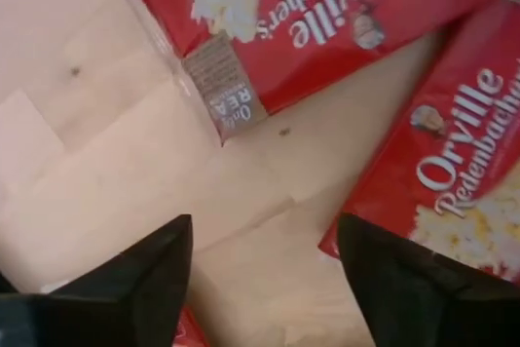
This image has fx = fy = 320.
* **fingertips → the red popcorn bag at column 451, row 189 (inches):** 3.7
